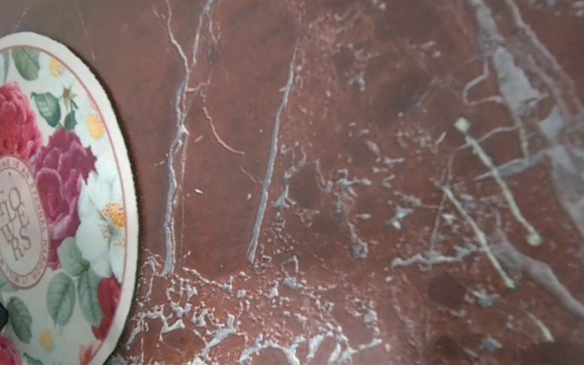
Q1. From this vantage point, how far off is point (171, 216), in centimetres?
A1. 14.8 centimetres

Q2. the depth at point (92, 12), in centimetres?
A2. 16.9 centimetres

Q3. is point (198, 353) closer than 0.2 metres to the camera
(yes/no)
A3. yes

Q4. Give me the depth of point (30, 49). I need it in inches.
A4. 7.2 inches

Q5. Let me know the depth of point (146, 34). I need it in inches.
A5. 6.1 inches

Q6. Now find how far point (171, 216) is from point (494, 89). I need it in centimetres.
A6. 11.7 centimetres

